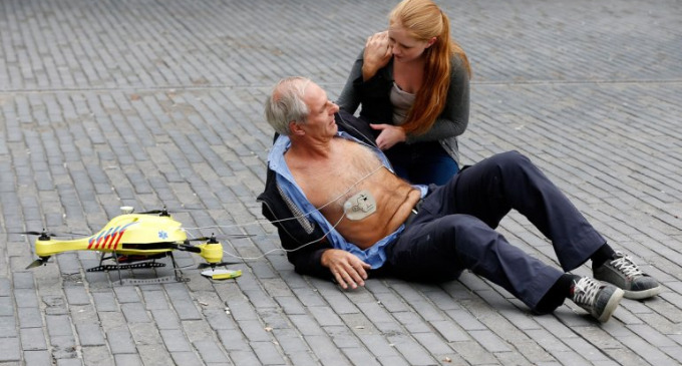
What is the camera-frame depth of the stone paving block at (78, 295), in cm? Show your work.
Opposite edges: (65, 295), (88, 295)
Real size across the line of sight ≈ 10.3 cm
Size in the image = 88 − 65 = 23 px
Focal length ≈ 2240 px
Depth = focal length × real size / size in the image = 2240 × 10.3 / 23 = 1003.1 cm
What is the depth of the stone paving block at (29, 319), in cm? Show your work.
Opposite edges: (18, 319), (41, 319)
Real size across the line of sight ≈ 10.1 cm
Size in the image = 41 − 18 = 23 px
Depth = focal length × real size / size in the image = 2240 × 10.1 / 23 = 983.7 cm
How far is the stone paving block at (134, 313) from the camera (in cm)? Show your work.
Opposite edges: (124, 315), (150, 315)
Real size across the line of sight ≈ 11.7 cm
Size in the image = 150 − 124 = 26 px
Depth = focal length × real size / size in the image = 2240 × 11.7 / 26 = 1008.0 cm
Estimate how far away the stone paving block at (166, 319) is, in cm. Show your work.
Opposite edges: (153, 319), (178, 319)
Real size across the line of sight ≈ 10.9 cm
Size in the image = 178 − 153 = 25 px
Depth = focal length × real size / size in the image = 2240 × 10.9 / 25 = 976.6 cm
